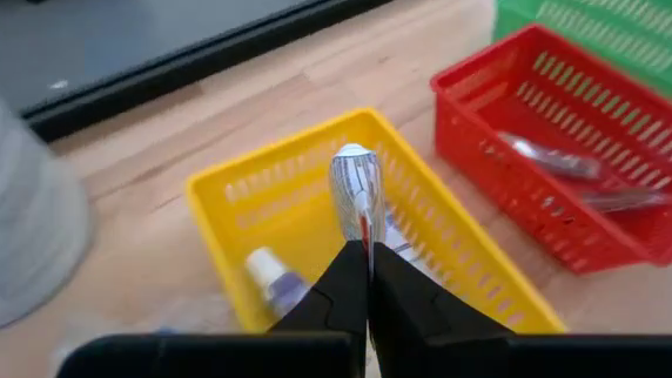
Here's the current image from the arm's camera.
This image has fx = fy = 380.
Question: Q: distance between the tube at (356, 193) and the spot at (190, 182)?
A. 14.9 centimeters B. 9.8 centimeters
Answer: B.

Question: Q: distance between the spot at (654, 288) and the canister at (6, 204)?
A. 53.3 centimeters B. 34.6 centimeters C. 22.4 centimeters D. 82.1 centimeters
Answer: B.

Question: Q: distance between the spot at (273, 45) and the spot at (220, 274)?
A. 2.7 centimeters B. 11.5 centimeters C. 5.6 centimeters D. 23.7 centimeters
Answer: D.

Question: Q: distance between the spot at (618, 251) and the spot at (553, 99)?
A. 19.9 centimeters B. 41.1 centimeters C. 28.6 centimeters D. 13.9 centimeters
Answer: D.

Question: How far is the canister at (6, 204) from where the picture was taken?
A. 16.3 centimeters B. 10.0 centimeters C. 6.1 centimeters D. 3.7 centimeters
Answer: A.

